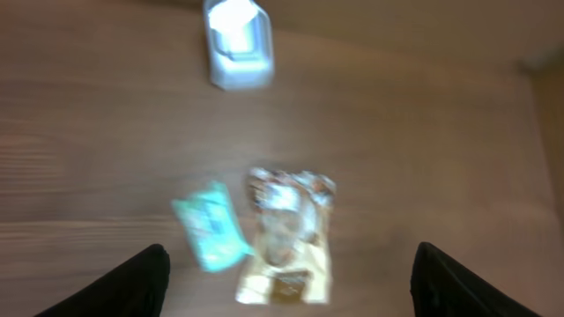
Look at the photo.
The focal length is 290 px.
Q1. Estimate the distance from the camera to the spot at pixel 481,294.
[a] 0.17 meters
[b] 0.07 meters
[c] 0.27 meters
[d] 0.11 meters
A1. [b]

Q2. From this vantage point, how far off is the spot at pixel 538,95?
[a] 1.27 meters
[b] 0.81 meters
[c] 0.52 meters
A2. [b]

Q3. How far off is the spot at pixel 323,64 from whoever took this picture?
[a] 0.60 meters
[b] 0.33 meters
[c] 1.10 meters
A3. [a]

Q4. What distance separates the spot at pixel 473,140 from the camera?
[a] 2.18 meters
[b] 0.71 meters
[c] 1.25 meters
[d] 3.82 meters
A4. [b]

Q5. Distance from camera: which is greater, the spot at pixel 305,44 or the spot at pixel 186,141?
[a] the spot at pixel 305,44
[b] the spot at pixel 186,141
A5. [a]

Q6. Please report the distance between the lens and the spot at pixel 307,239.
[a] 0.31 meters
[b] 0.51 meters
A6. [b]

